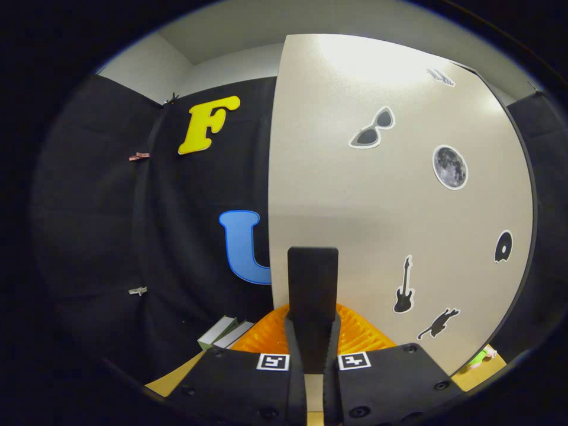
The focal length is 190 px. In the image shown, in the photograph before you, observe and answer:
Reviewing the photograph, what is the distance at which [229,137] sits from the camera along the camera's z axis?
830 mm

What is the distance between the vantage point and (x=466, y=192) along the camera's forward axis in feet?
0.49

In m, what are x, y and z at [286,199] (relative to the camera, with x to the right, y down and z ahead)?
(0.002, -0.014, 0.175)

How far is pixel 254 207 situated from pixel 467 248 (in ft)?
2.39

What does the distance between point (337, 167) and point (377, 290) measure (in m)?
0.14

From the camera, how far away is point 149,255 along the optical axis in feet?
2.63

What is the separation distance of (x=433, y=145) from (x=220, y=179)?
815 millimetres

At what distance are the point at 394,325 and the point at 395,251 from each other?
0.336 feet

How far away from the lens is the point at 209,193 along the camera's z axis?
840 millimetres

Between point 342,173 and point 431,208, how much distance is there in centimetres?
10.1

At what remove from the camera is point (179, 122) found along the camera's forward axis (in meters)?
0.86

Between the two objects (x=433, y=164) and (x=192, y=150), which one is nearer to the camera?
(x=433, y=164)

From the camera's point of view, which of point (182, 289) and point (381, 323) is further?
point (182, 289)

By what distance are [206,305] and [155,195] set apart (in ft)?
2.16

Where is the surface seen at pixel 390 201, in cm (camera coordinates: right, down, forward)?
(9.8, -1.3, 16.2)

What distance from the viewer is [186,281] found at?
0.82 metres

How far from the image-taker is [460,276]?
5.68 inches

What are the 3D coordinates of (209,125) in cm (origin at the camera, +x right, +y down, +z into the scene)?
(-39.5, -50.9, 84.7)

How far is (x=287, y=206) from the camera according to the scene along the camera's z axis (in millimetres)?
174

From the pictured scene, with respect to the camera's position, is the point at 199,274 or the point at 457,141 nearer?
the point at 457,141

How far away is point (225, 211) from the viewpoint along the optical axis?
82.2 cm
